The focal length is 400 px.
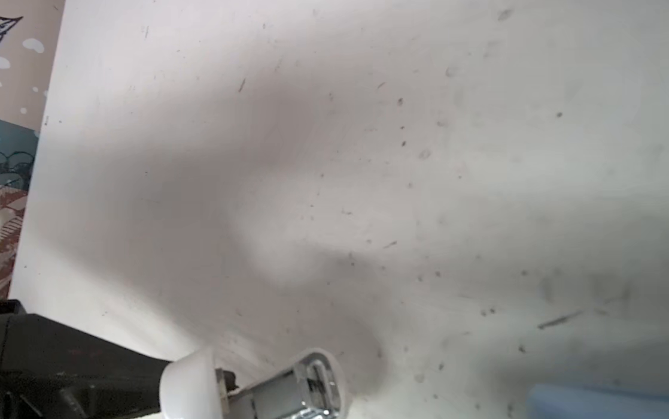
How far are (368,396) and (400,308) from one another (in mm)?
34

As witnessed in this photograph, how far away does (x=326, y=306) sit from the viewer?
0.173 metres

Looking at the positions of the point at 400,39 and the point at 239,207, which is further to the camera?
the point at 239,207

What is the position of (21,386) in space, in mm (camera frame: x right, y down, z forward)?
(-97, 51, 106)

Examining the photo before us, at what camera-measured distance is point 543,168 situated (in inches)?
5.42

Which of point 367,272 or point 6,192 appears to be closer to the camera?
point 367,272

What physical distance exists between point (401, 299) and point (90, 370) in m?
0.111

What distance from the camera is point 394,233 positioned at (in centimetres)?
16.1

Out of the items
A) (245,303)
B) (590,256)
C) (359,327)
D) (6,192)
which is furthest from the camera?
(6,192)

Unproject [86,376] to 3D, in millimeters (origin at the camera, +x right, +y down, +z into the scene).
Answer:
(-79, 50, 113)

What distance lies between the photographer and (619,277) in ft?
0.400

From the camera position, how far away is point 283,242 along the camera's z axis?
0.634ft

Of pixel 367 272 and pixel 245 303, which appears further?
pixel 245 303

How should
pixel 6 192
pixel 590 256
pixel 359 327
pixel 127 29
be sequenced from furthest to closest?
pixel 6 192 > pixel 127 29 > pixel 359 327 > pixel 590 256

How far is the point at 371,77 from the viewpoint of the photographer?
0.601 ft

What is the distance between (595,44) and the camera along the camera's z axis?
138mm

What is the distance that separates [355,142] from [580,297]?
0.095 metres

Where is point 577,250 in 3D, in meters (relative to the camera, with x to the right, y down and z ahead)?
(0.066, 0.012, 0.128)

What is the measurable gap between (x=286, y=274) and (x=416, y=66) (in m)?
0.097

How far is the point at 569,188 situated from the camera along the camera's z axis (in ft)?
0.436

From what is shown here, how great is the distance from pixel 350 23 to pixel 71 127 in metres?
0.371

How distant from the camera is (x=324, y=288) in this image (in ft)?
0.573

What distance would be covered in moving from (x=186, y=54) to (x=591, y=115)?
24.5 cm
